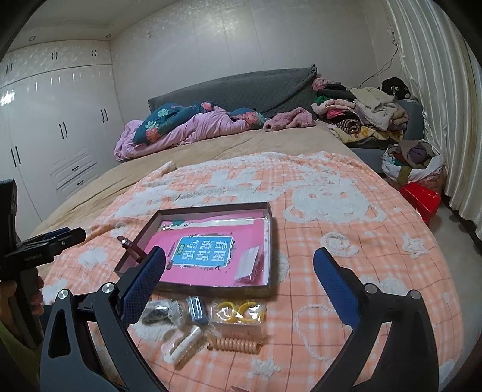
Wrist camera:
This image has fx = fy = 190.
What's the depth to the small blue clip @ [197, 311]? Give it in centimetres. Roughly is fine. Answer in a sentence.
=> The small blue clip @ [197, 311] appears at a camera distance of 23 cm.
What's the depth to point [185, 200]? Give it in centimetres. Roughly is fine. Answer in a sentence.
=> Point [185, 200] appears at a camera distance of 58 cm.
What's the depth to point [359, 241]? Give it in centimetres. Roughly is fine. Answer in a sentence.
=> Point [359, 241] appears at a camera distance of 30 cm.
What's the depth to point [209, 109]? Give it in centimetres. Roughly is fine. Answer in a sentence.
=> Point [209, 109] appears at a camera distance of 176 cm.
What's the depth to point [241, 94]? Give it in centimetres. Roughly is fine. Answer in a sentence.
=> Point [241, 94] appears at a camera distance of 186 cm.
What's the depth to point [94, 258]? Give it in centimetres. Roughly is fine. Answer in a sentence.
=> Point [94, 258] appears at a camera distance of 37 cm.
